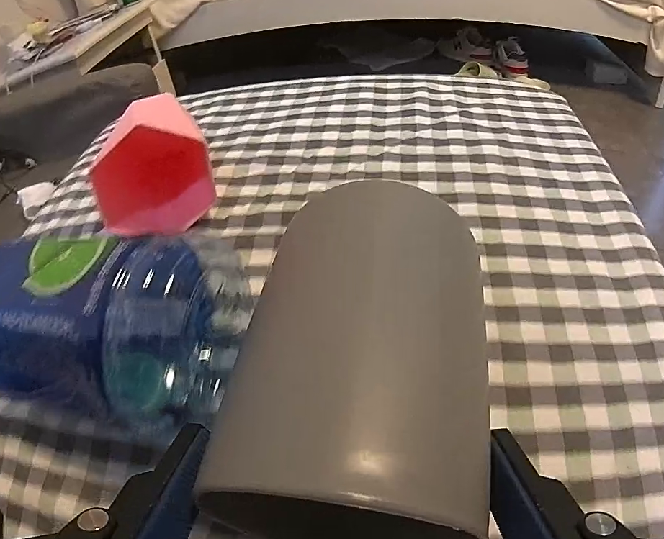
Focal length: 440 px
camera depth of pixel [434, 418]:
8.3 cm
the grey cup seen at [370, 350] z-depth:
9.0 cm
less depth (pixel [44, 180] vs pixel [259, 249]):
pixel [259, 249]
pixel [247, 199] depth value:
24.4 cm
